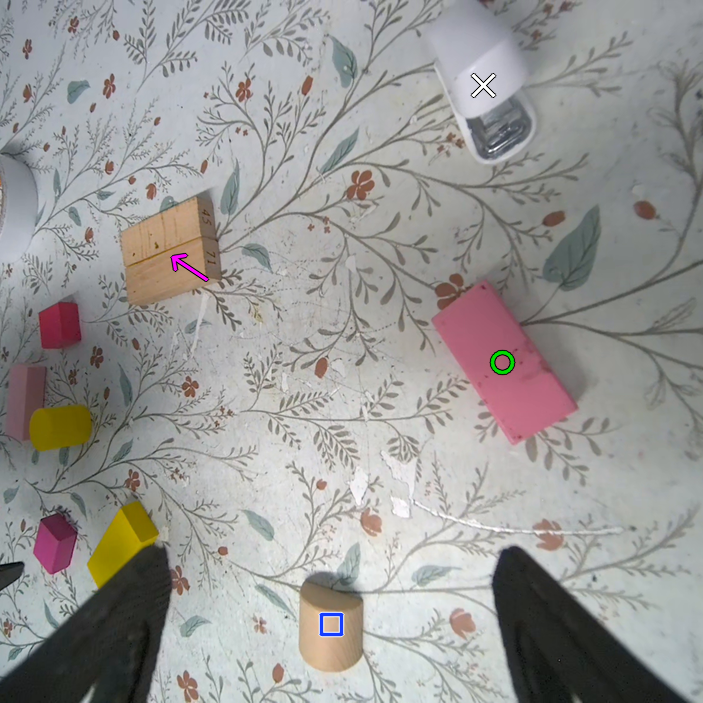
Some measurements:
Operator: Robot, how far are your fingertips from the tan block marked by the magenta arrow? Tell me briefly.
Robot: It measures 216 mm.
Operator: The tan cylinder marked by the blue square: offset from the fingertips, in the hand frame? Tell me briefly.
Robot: Approximately 1 mm right, 119 mm down and 55 mm forward.
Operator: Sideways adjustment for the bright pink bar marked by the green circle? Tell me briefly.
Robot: About 72 mm right, I think.
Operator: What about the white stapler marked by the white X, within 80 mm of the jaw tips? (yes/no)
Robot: no
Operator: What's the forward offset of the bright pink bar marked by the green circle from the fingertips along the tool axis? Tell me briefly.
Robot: About 79 mm.
